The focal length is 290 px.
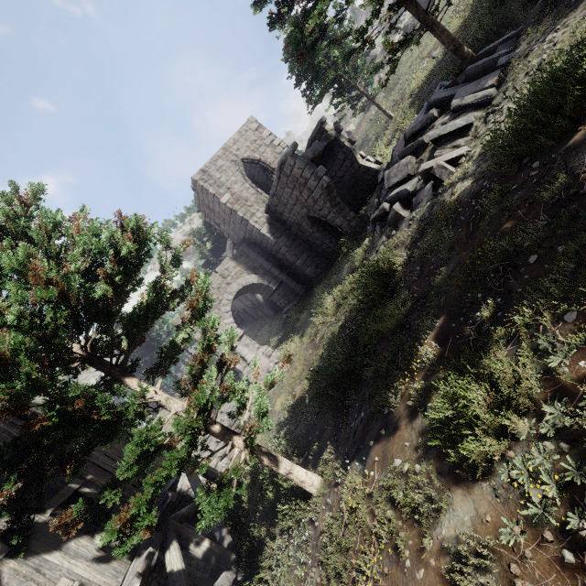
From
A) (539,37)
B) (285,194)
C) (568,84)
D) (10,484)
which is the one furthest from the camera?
(285,194)

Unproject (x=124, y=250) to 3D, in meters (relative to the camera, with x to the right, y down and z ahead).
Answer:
(-2.72, -0.69, 4.72)

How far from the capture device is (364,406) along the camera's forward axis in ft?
20.6

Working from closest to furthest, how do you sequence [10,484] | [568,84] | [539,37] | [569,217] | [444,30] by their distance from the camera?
[569,217] → [568,84] → [10,484] → [539,37] → [444,30]

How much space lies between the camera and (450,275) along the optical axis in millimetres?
5457

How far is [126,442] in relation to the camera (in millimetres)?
9961

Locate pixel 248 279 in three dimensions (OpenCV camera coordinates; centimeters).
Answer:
(-293, -88, 1931)

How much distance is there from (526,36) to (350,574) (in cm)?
1239

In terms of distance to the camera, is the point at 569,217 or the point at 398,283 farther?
the point at 398,283

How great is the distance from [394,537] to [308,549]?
3.20 meters

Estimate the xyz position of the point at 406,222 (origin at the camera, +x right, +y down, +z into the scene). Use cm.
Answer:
(355, -223, 920)

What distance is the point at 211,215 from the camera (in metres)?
20.3

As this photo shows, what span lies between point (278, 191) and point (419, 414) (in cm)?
1316

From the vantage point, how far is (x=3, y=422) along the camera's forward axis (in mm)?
7301

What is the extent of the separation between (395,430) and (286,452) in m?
4.89

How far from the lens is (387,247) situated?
31.5 feet

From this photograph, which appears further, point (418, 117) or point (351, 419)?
point (418, 117)

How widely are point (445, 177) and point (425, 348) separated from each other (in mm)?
5097

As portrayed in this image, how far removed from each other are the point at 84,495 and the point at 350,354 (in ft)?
23.4

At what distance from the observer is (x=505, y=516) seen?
2779mm

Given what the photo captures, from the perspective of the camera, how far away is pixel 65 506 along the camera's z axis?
6492 mm

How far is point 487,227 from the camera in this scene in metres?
5.04

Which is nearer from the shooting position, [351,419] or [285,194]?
[351,419]
